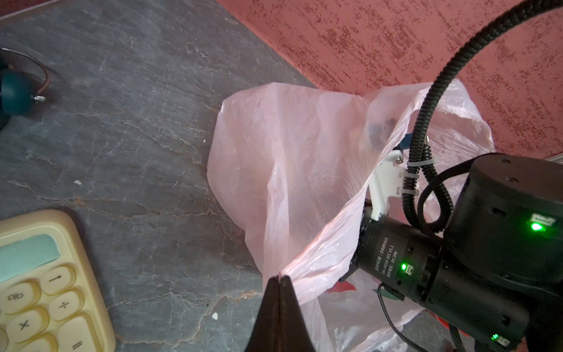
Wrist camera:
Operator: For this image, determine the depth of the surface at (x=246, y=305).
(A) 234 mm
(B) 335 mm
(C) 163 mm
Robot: (A) 234 mm
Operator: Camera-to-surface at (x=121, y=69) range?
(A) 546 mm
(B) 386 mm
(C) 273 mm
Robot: (C) 273 mm
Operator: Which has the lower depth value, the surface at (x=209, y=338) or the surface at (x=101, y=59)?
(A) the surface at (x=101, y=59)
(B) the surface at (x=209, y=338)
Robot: (B) the surface at (x=209, y=338)
